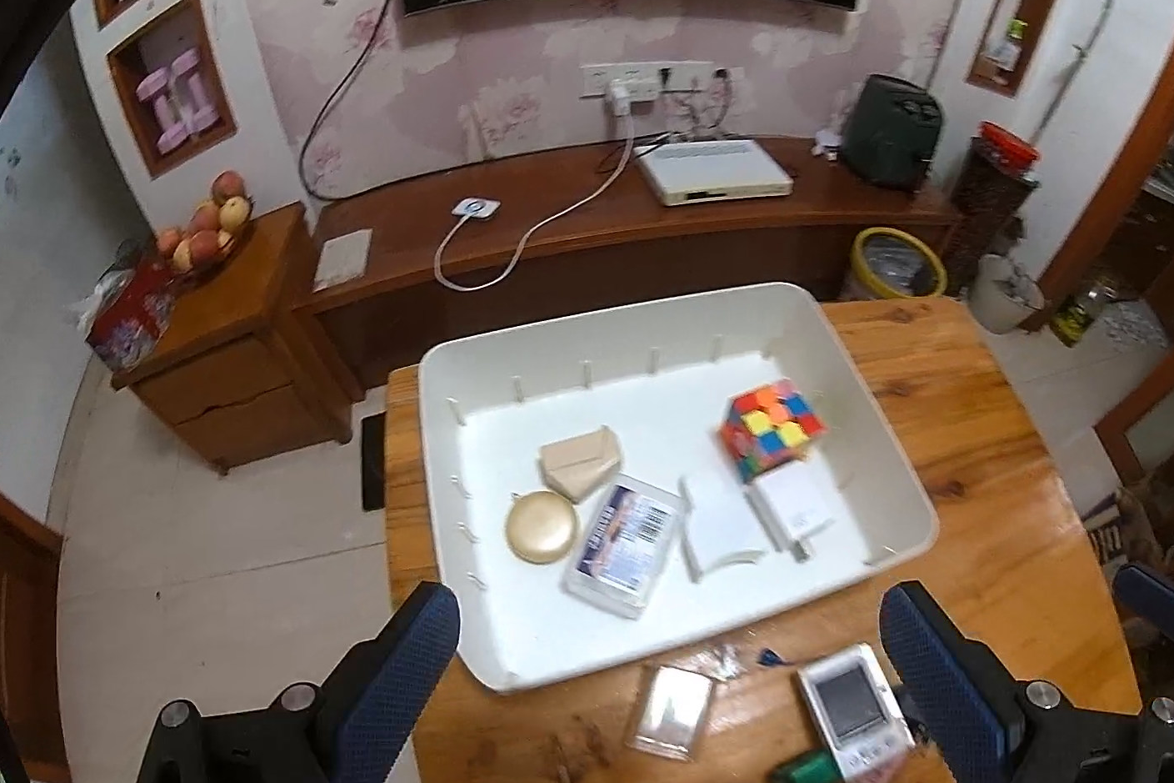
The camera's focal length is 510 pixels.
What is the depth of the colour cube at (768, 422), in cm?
37.9
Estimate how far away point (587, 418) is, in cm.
41.5
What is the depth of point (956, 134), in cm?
123.6
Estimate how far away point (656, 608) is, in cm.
34.4
